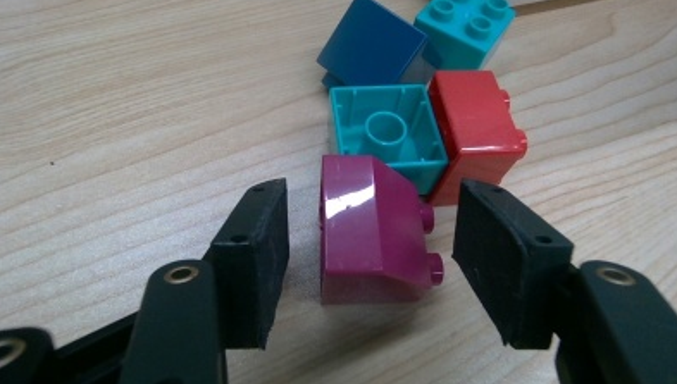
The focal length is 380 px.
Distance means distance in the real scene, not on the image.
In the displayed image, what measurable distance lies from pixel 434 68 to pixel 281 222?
98 mm

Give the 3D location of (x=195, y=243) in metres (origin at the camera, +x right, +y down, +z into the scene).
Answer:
(-0.044, 0.016, 0.116)

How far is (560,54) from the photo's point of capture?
0.171 m

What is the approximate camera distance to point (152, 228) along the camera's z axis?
4.62 inches

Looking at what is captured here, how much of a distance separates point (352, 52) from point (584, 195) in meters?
0.099

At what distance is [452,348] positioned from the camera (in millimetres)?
107

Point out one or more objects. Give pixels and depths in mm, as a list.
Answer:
- red brick (474, 131): 105 mm
- magenta sloped brick (371, 231): 88 mm
- teal brick (390, 136): 122 mm
- blue brick (371, 47): 130 mm

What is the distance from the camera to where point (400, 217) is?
98 millimetres

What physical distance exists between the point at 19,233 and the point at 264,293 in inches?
3.66

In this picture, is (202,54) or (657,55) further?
(657,55)

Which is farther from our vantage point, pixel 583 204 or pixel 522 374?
pixel 583 204

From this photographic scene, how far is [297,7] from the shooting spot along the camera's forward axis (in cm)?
17.3

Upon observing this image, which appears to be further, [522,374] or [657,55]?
[657,55]

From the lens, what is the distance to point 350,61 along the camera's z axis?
0.134m

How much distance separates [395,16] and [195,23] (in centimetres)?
9.2

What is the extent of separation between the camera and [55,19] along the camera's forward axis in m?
0.158

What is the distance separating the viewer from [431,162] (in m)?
0.108

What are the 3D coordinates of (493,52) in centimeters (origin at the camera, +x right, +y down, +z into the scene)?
(6.6, -5.9, 15.8)
